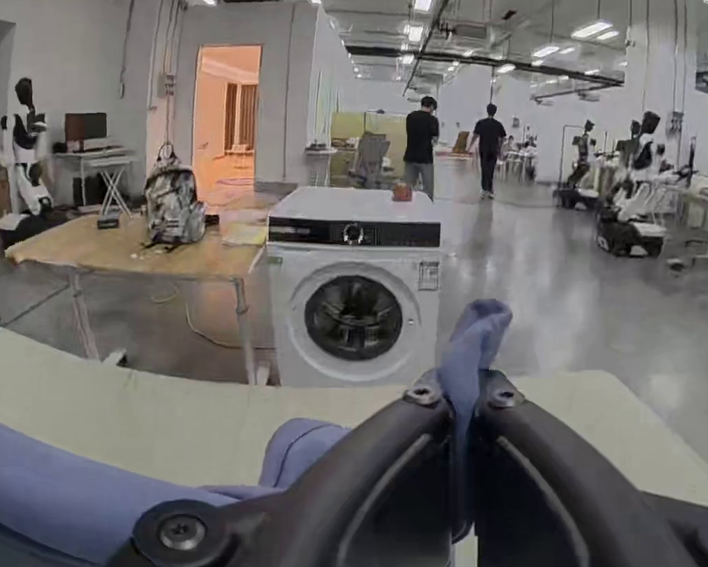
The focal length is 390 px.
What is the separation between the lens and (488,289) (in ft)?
9.76

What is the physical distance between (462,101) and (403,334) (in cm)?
668.5

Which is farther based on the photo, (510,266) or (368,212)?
(510,266)

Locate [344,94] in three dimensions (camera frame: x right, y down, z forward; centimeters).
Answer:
(-31.4, -371.5, 733.4)

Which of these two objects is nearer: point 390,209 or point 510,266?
point 390,209

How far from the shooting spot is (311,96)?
19.317ft

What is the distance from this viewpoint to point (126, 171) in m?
5.27

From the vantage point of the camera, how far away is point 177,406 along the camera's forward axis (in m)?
0.82

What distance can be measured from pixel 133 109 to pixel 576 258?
6.29 m

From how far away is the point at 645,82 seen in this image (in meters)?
4.34

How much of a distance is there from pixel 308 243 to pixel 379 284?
0.916ft

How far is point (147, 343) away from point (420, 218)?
1.74 meters

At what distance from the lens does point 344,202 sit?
5.038 feet

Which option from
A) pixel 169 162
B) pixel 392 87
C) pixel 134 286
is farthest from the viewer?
pixel 392 87

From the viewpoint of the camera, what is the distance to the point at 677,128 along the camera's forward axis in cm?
433.4

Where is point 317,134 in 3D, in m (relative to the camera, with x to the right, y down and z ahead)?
(-0.705, -2.489, 6.454)

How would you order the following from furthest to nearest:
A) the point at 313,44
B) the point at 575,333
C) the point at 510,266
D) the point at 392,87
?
the point at 392,87
the point at 313,44
the point at 510,266
the point at 575,333

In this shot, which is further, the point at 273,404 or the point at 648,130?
the point at 648,130

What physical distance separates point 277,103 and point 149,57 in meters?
2.18

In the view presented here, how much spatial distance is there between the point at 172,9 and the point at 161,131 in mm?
1931

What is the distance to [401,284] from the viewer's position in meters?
1.34

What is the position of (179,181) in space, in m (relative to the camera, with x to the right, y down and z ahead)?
(-0.612, -0.313, 1.269)

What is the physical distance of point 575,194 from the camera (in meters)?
5.53
